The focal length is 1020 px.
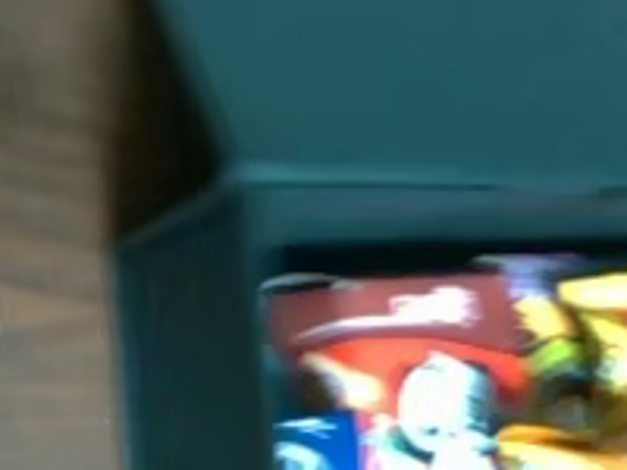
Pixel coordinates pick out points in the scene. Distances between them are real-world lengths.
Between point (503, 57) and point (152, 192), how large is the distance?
0.114 metres

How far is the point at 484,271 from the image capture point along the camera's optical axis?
320mm

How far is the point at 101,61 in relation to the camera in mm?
307

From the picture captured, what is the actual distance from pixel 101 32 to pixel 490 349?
0.149 metres

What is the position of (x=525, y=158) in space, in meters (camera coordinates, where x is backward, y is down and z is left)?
(-0.281, -0.021, -0.056)

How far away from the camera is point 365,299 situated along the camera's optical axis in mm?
285

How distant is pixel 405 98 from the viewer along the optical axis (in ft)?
0.898

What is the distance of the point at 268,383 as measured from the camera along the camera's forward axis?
0.225m

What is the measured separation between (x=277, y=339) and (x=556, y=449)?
77mm

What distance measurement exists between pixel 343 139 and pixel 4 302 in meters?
0.104

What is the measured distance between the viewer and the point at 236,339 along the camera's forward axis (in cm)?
23.2

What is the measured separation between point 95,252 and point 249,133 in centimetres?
7.9

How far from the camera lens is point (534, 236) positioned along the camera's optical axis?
33.2cm

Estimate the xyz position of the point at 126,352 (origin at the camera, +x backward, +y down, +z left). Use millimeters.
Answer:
(-278, 31, 51)

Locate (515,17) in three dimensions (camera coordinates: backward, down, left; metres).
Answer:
(-0.331, -0.071, -0.065)

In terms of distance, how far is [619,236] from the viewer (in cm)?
35.1

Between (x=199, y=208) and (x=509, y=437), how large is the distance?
0.349ft

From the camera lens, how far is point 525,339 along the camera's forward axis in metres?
0.323
